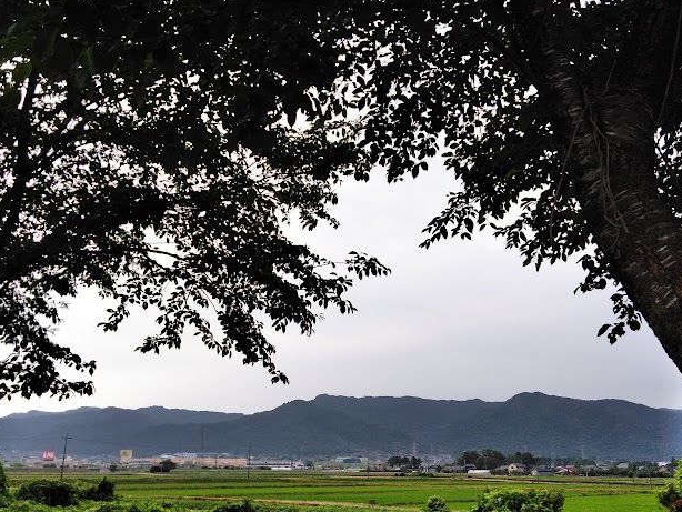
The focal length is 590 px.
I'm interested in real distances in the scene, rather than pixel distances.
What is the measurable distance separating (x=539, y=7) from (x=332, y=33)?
1442mm

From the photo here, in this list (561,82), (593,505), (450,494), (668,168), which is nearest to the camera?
(561,82)

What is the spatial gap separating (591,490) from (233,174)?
7535 centimetres

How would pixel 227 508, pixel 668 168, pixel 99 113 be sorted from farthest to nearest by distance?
pixel 227 508 → pixel 99 113 → pixel 668 168

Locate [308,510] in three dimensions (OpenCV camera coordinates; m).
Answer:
(-1.81, 14.03, 31.82)

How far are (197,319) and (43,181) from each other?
387cm

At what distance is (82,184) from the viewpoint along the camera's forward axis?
10.8 metres

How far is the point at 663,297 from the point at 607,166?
782 mm

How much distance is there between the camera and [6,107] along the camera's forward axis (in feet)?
9.64

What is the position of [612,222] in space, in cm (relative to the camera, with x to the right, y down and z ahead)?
(135, -16, 293)

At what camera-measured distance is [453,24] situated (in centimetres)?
417

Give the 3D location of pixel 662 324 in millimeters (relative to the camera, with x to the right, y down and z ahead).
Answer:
(1437, 309, 2629)

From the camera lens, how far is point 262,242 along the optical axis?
921 centimetres

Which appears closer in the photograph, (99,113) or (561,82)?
(561,82)

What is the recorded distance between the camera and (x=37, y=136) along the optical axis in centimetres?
1021

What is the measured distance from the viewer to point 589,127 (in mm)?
3254

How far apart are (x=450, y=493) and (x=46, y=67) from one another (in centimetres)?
7061

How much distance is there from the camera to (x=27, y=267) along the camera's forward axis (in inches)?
392

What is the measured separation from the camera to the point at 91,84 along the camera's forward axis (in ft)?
10.6

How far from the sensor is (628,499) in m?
55.4

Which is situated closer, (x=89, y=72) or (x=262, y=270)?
(x=89, y=72)

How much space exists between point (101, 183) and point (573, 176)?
9249 mm

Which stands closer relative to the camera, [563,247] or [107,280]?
[563,247]
